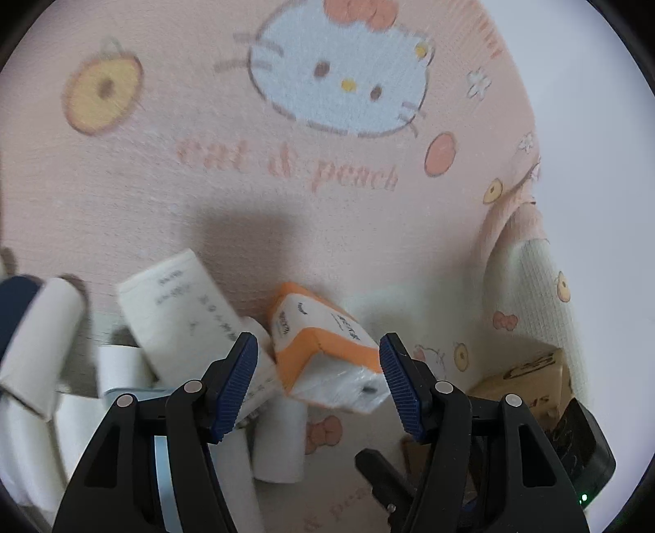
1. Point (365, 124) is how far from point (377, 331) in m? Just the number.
0.247
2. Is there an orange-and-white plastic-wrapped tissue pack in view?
yes
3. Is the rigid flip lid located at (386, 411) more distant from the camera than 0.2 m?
not visible
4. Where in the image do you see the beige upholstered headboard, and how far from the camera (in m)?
no beige upholstered headboard visible
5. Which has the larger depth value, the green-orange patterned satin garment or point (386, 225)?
no green-orange patterned satin garment visible
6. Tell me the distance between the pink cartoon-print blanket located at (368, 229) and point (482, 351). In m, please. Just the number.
0.387
